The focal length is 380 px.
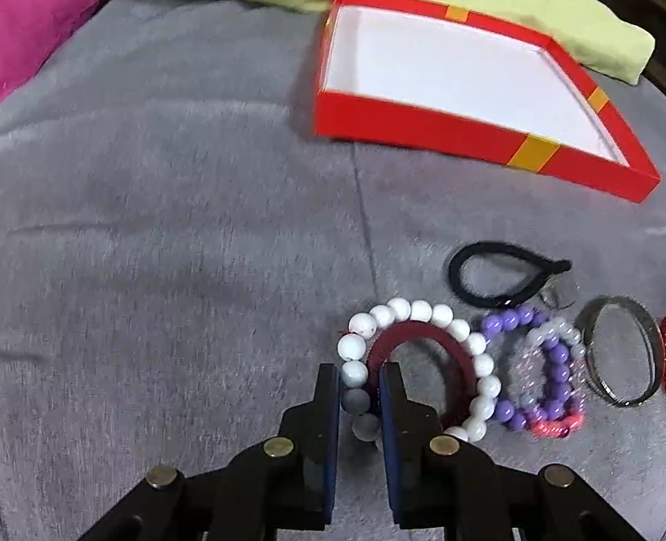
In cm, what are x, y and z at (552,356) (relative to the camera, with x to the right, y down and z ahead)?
(10.1, 4.0, 15.0)

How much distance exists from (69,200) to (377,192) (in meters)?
0.177

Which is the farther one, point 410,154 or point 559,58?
point 559,58

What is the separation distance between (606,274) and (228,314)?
0.210 m

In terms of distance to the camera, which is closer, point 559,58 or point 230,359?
point 230,359

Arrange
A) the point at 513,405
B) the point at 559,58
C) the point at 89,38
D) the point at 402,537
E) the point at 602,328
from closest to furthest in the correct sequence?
the point at 402,537 → the point at 513,405 → the point at 602,328 → the point at 89,38 → the point at 559,58

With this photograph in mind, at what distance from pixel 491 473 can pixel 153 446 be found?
12.0 centimetres

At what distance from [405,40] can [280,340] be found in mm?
309

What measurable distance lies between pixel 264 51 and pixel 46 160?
0.195 meters

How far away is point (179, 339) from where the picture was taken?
0.143 meters

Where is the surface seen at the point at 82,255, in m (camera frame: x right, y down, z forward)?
(-0.125, -0.008, 0.157)

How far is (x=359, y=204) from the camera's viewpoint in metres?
0.190

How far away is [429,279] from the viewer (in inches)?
6.66

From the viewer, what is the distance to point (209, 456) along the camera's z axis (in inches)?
4.85

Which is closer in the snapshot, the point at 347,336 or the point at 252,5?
the point at 347,336

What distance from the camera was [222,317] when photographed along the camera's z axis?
0.491ft

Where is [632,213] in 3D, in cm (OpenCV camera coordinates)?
(22.8, -4.6, 21.8)

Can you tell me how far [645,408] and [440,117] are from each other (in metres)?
0.201

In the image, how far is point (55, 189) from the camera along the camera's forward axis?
0.180 m

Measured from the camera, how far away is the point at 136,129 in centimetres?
21.1

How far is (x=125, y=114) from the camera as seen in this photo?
21.9 cm

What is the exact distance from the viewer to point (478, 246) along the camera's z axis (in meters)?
0.174

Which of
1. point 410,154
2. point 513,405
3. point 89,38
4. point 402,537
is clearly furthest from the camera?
point 89,38
